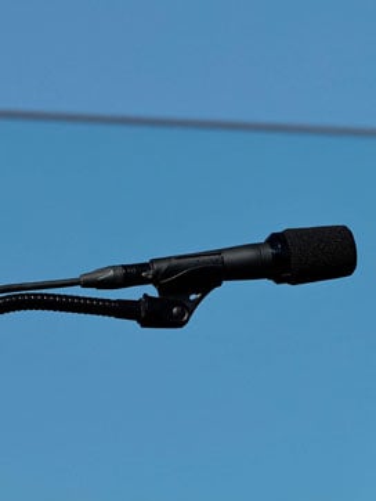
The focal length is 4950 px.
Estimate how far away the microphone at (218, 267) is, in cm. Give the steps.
Edges: (78, 280), (358, 250)
Physical span across the view ≈ 22.5 cm
Apparent span = √((358 − 78)² + (280 − 250)²) = 282 px
Distance from the camera = focal length × physical span / apparent span = 4950 × 22.5 / 282 = 394.9 cm
